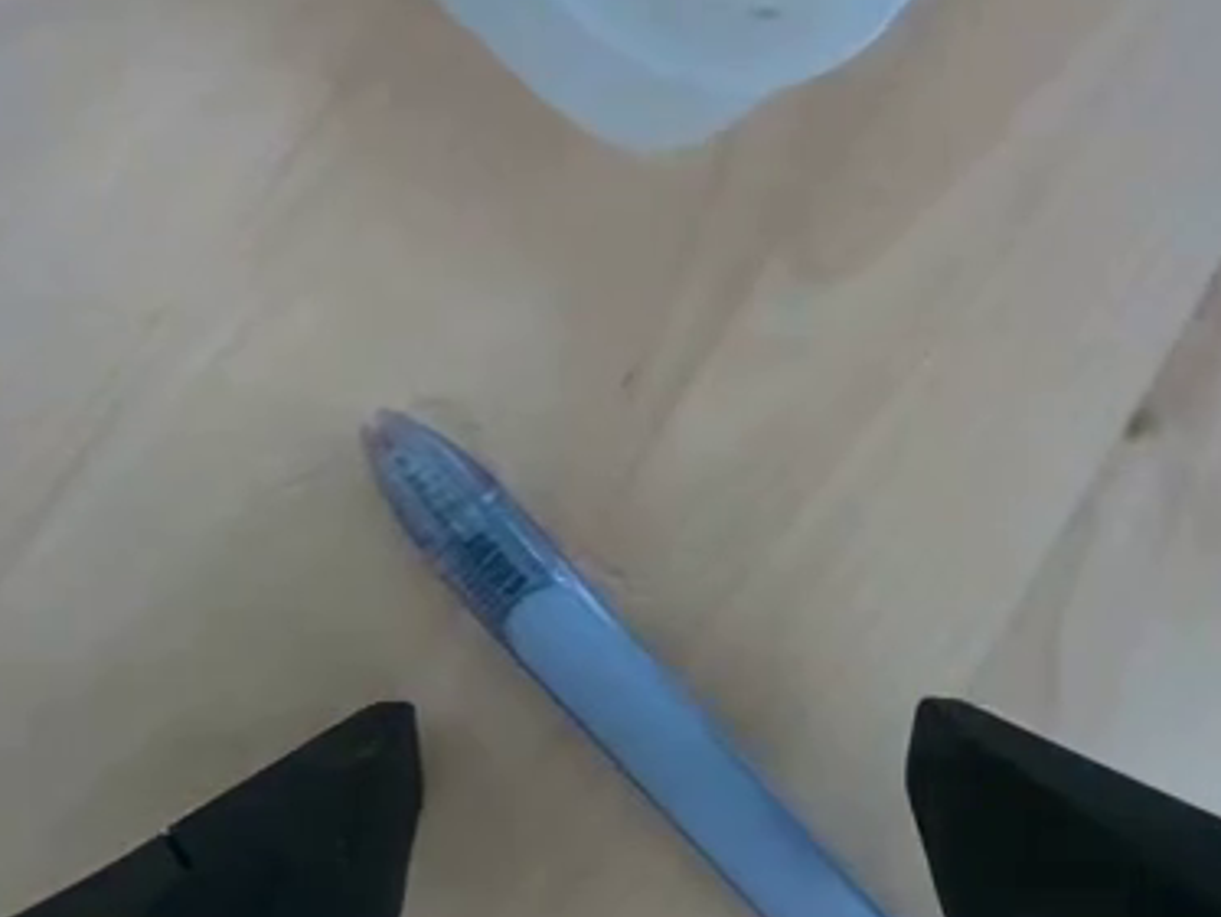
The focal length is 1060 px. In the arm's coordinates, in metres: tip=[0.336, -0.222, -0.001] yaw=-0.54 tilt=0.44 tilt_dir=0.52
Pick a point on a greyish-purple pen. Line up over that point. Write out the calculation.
Greyish-purple pen: pixel (612, 673)
Spot straight below the gripper: (651, 756)
Gap right in the image ≈ -0.006 m
Gap up in the image ≈ 0.009 m
Image right, in the arm's axes = (cos(yaw), sin(yaw)) = (cos(-0.54), sin(-0.54)) = (0.858, -0.514)
Image up, in the arm's axes = (-sin(yaw), cos(yaw)) = (0.514, 0.858)
Move = gap right × image right + gap up × image up = -0.006 × (0.858, -0.514) + 0.009 × (0.514, 0.858) = (-0.001, 0.011) m
Target = tip + move = (0.336, -0.222) + (-0.001, 0.011) = (0.335, -0.211) m
Distance to move = √((-0.001)² + 0.011²) = 0.011 m
Lined up before moving (within 0.02 m)? 0.011 < 0.02, so yes
